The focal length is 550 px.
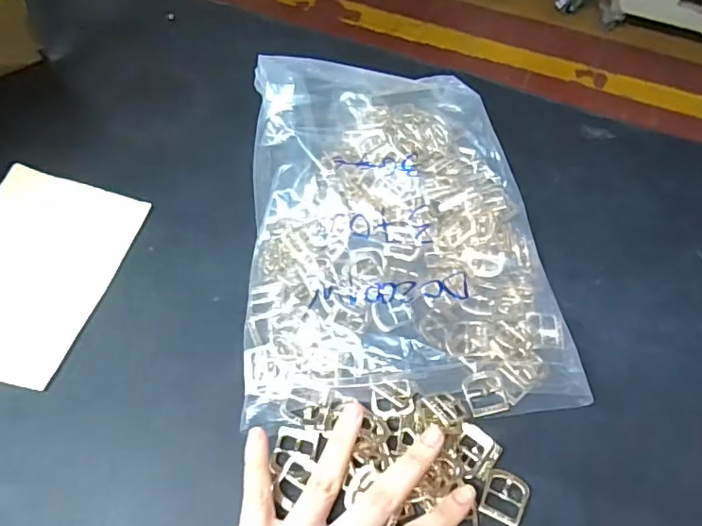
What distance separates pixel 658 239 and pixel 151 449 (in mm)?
376

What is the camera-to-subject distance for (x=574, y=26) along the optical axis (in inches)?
69.39

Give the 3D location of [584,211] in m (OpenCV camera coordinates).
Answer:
(0.181, -0.040, 0.418)

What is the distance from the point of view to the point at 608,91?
1610 millimetres

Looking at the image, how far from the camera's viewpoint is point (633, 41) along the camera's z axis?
5.543 ft

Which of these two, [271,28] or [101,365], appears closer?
[101,365]

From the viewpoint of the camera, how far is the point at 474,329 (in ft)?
1.177

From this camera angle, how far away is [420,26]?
1694 mm

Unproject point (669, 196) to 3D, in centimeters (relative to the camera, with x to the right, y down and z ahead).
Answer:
(25.4, -5.3, 42.5)

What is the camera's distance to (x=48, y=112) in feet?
1.568

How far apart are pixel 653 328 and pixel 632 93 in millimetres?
1481

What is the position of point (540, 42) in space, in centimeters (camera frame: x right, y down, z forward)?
(64.1, -74.1, 183.2)

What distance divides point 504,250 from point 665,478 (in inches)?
6.82

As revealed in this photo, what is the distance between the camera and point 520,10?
1.807 meters

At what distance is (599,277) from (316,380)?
8.45 inches

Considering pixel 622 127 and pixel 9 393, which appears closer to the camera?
pixel 9 393

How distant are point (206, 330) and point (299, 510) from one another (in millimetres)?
131

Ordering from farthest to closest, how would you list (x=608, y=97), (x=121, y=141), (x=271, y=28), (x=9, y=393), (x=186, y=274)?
(x=608, y=97) → (x=271, y=28) → (x=121, y=141) → (x=186, y=274) → (x=9, y=393)

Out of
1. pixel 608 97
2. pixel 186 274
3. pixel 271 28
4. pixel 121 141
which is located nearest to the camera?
pixel 186 274

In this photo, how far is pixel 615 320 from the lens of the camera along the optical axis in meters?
0.369

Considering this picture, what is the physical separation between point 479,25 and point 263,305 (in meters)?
1.790

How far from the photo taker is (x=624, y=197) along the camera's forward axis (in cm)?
42.4
